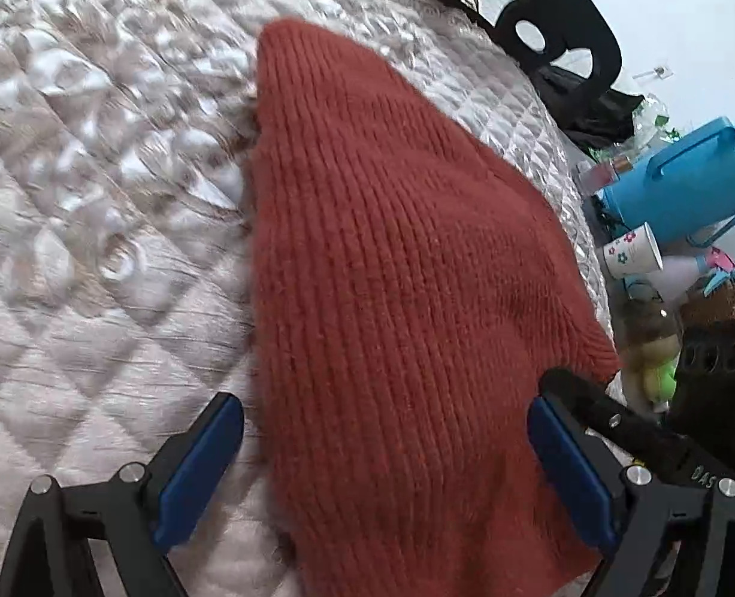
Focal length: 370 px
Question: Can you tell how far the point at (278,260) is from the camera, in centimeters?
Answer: 10.3 cm

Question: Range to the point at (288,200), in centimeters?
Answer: 10.6 cm

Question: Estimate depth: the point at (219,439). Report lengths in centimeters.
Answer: 9.4 cm

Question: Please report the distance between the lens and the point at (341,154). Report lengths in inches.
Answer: 4.4 in

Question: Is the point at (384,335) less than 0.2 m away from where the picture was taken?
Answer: yep

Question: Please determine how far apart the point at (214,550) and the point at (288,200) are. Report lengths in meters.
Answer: 0.117 m

